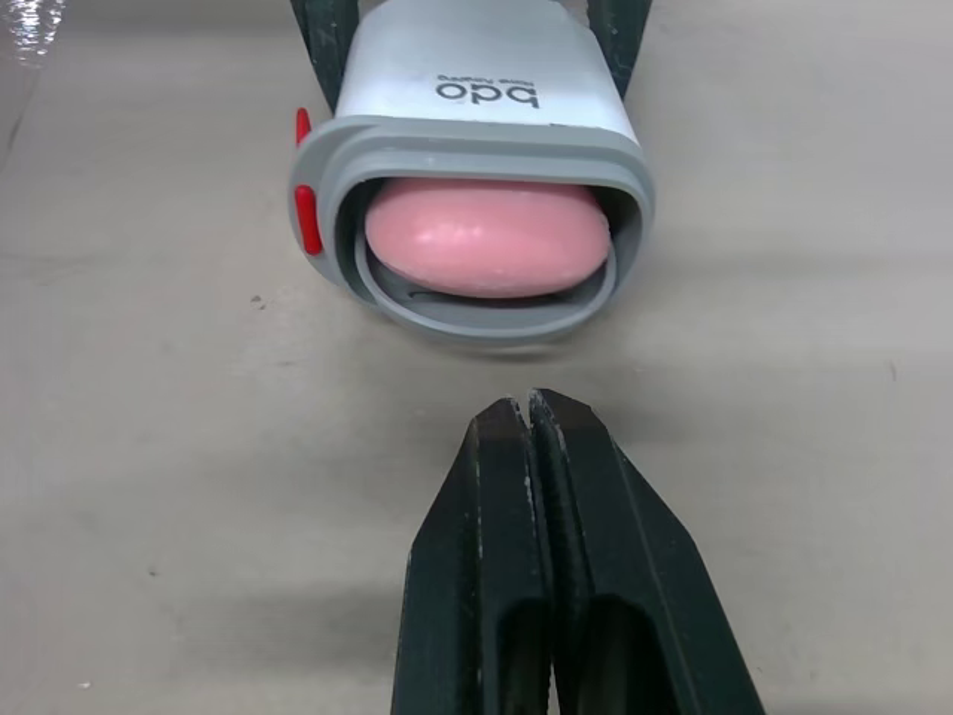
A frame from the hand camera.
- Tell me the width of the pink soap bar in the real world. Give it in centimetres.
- 2.3cm
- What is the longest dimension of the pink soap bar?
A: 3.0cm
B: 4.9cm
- B: 4.9cm
